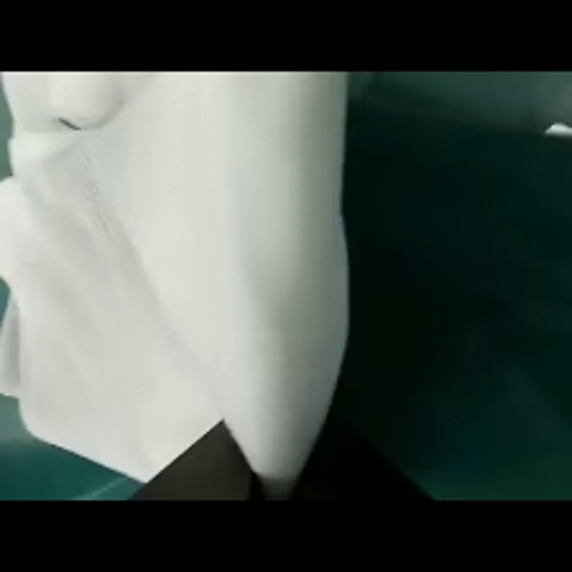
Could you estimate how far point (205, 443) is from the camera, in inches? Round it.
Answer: 5 in
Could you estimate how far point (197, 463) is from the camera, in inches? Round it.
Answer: 5 in
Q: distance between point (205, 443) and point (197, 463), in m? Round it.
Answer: 0.01 m
